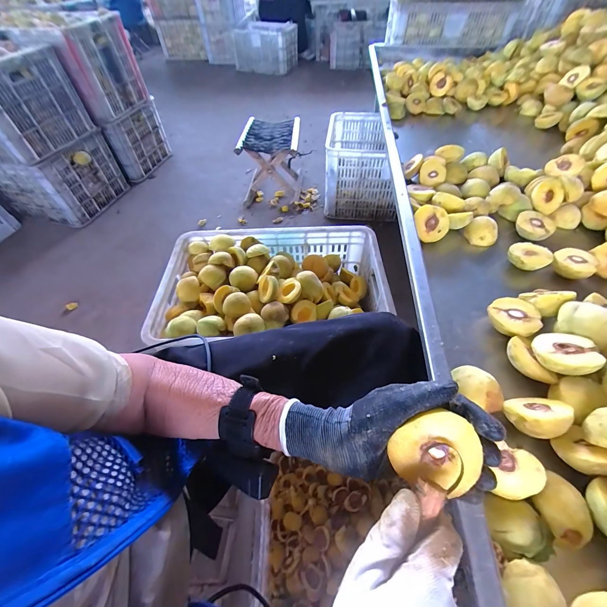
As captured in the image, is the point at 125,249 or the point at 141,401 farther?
the point at 125,249

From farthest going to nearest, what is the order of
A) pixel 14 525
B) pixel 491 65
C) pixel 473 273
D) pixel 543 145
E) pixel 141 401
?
1. pixel 491 65
2. pixel 543 145
3. pixel 473 273
4. pixel 141 401
5. pixel 14 525

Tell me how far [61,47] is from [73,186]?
42.7cm

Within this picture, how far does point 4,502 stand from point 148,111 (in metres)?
1.57

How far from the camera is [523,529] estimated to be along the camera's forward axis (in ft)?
0.86

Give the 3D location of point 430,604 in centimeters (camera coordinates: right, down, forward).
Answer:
(7.2, 17.1, 16.4)

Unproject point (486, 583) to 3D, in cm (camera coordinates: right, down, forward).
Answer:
(14.5, 22.1, 22.9)

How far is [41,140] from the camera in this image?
97.5cm

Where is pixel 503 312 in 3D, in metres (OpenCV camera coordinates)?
(0.289, 0.013, 0.419)

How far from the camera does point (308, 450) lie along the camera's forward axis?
0.827 ft

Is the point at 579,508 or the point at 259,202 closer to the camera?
the point at 579,508

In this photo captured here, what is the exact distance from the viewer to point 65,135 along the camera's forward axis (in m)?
1.03

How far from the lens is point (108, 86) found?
1097 millimetres

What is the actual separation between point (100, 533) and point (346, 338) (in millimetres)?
287

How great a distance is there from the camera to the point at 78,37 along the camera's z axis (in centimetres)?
93.8

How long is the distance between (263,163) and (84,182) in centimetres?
70.9

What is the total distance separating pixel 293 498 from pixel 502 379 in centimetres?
42.5

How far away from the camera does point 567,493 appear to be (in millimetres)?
283

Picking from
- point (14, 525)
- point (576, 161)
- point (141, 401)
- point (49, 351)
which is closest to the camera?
point (14, 525)

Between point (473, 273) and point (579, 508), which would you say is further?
point (473, 273)

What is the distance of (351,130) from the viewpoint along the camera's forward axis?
1260mm

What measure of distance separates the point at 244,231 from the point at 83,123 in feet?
2.76

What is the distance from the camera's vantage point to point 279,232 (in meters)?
0.79
